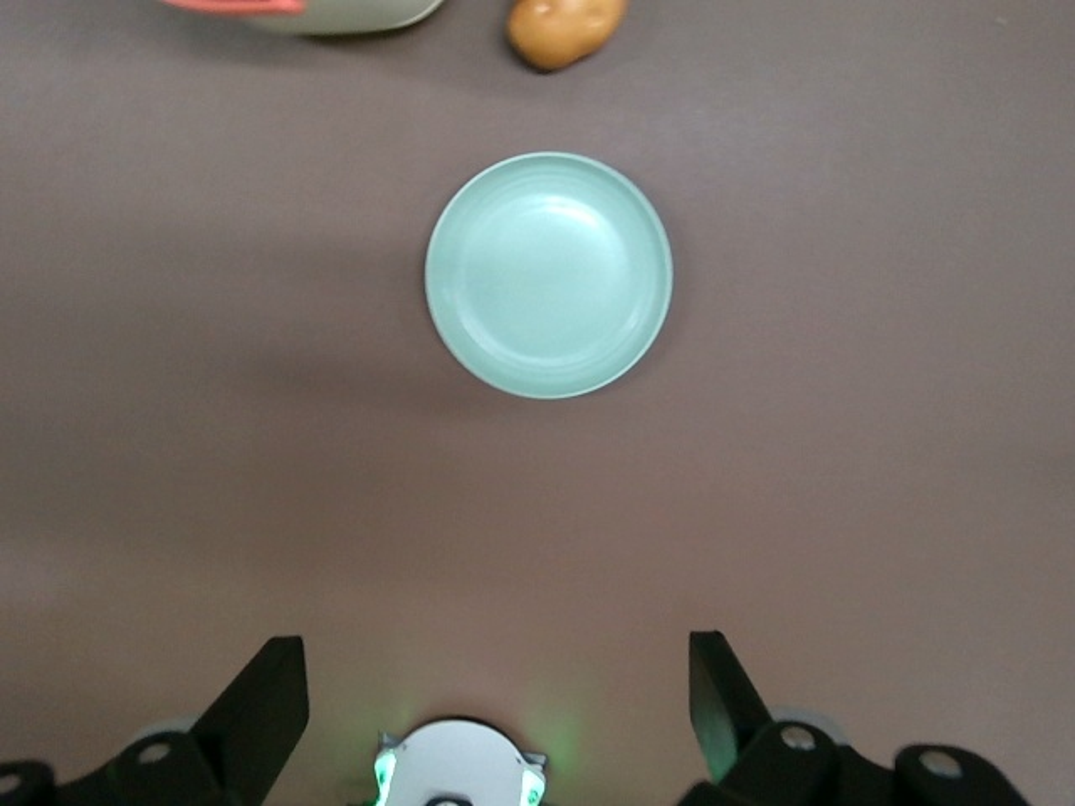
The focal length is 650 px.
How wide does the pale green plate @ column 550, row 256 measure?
Around 198 millimetres.
